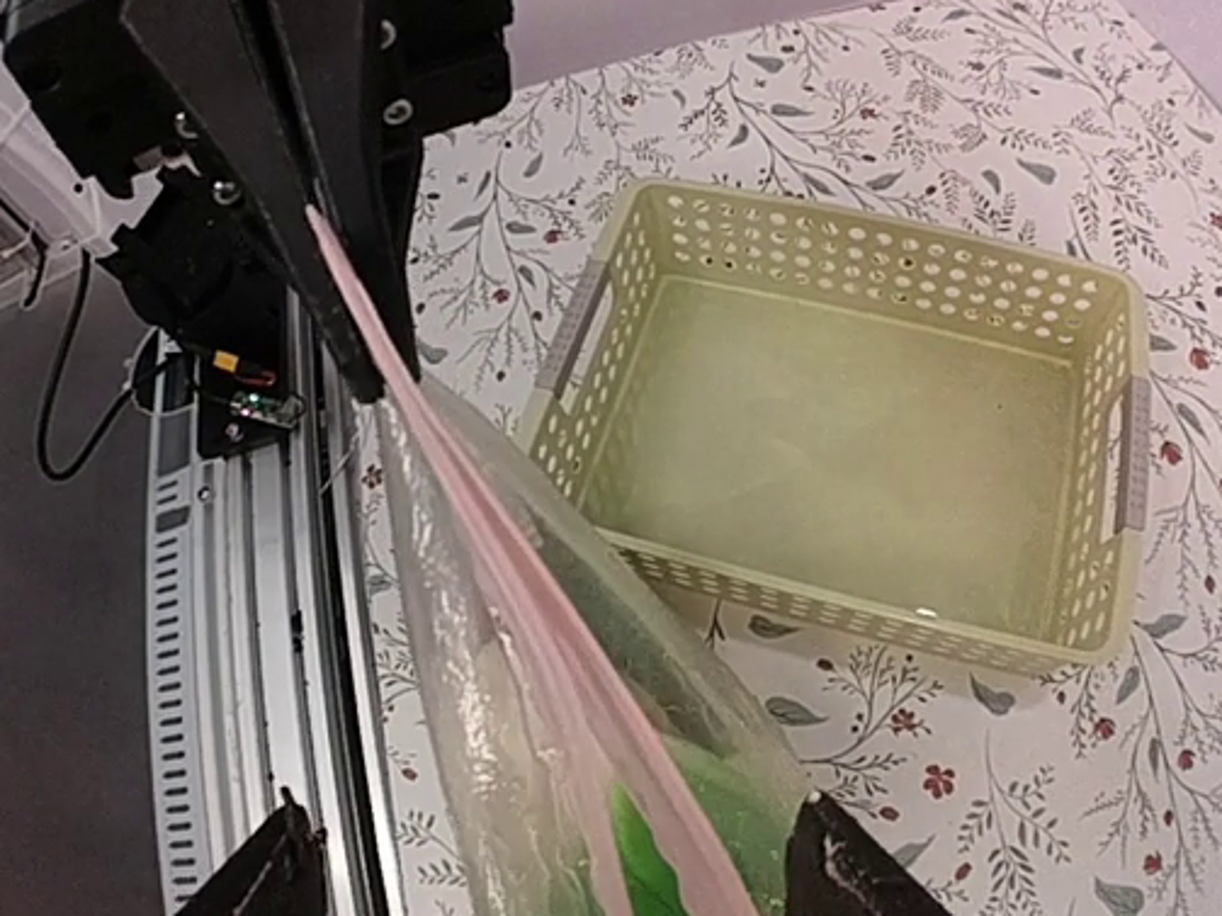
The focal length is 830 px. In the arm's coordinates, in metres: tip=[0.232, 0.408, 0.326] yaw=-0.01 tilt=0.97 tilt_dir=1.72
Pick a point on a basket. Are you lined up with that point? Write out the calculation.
Basket: at (863, 423)
Going straight down, the gripper lands at: (698, 838)
Error right in the image ≈ 0.111 m
Error up in the image ≈ 0.210 m
Image right, in the arm's axes = (cos(yaw), sin(yaw)) = (cos(-0.01), sin(-0.01)) = (1.000, -0.010)
Image up, in the arm's axes = (-sin(yaw), cos(yaw)) = (0.010, 1.000)
Move = error right × image right + error up × image up = 0.111 × (1.000, -0.010) + 0.210 × (0.010, 1.000) = (0.113, 0.209) m
New position = tip + move = (0.232, 0.408) + (0.113, 0.209) = (0.345, 0.617) m
Length of the move = √(0.113² + 0.209²) = 0.238 m
Lined up (within 0.02 m)? 0.238 ≥ 0.02, so no
